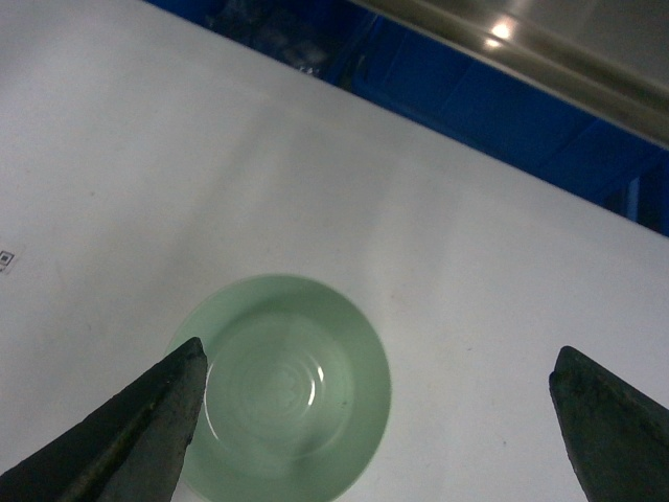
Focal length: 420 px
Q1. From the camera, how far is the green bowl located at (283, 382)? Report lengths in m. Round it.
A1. 0.24m

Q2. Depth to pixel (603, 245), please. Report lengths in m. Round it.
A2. 0.33m

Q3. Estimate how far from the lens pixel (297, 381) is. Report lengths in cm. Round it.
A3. 24cm

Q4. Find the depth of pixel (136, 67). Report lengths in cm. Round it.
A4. 31cm

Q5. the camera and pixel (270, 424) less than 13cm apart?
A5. No

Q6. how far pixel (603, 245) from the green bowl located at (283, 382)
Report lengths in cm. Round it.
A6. 26cm

